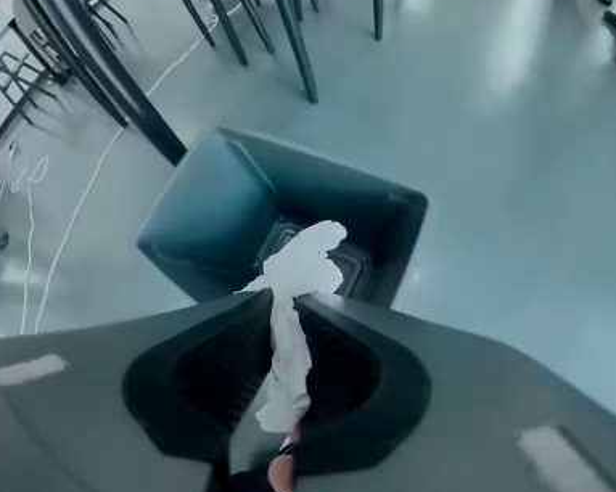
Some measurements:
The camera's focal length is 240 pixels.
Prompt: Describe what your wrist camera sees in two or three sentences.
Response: Your gripper is holding a crumpled white tissue over a dark, open bin that stands on a smooth floor. Dark furniture legs are visible near the top, and thin white cables run across the floor on the left. The whole picture has a bluish-green tint.

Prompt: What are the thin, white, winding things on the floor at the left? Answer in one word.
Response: Cables

Prompt: What's the length of the vector from the point at <473, 195> to the dark open bin near <234, 201>? A rough figure will do.
Response: 47 cm.

Prompt: Say the depth of the point at <69, 142>. A rough figure will do.
Response: 84 cm.

Prompt: Looking at this photo, what's the depth of the dark open bin near <234, 201>? A rough figure will do.
Response: 34 cm.

Prompt: Compared with the point at <473, 195>, is the point at <147, 15> closer to the camera?
Response: No.

